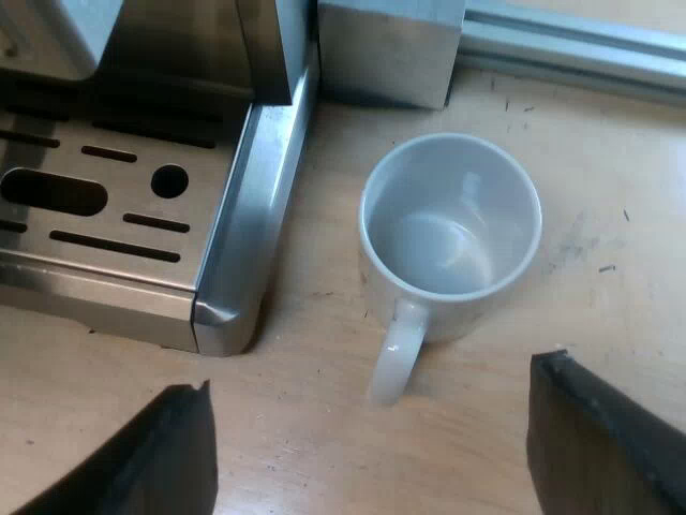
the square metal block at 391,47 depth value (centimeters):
36.1
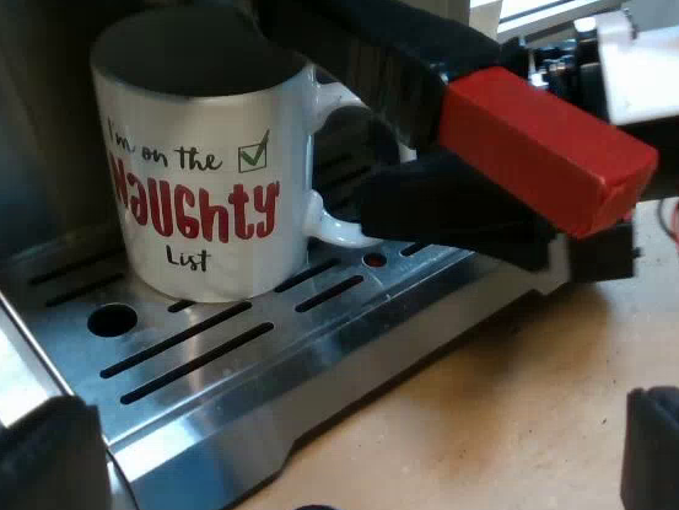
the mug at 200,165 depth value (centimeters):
26.6
